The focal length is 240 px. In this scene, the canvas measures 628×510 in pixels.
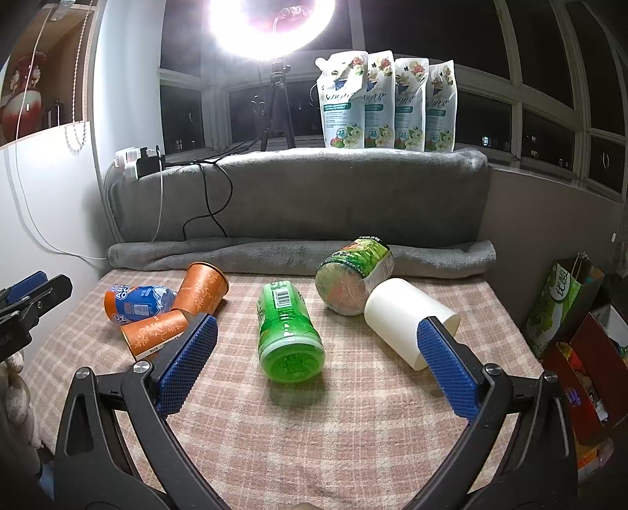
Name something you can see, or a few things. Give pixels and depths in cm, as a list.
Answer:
- green cup (288, 330): 21.3 cm
- white cup (406, 320): 21.7 cm
- green label (353, 277): 27.7 cm
- rolled grey blanket (298, 254): 39.2 cm

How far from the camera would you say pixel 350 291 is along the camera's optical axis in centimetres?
28.5

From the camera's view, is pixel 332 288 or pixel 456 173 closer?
pixel 332 288

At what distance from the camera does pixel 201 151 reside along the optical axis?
0.970 m

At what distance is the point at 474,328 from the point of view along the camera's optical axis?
25.9 centimetres

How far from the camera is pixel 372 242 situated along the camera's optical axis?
0.329 meters

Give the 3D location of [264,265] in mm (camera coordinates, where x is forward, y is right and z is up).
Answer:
(400, -85, -28)

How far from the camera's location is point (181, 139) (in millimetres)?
881

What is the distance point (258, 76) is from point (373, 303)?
1.104 meters

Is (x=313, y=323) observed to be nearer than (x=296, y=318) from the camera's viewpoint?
No

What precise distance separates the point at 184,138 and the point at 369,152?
93.5 centimetres

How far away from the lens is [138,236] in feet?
1.531

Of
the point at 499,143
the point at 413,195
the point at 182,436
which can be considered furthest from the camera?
the point at 499,143

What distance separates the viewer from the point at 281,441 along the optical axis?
162mm

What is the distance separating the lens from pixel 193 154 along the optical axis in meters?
0.943

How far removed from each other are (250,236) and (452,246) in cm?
37.0

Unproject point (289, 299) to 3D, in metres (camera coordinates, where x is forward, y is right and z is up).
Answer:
(0.265, -0.029, -0.057)

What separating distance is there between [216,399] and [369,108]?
0.527 m
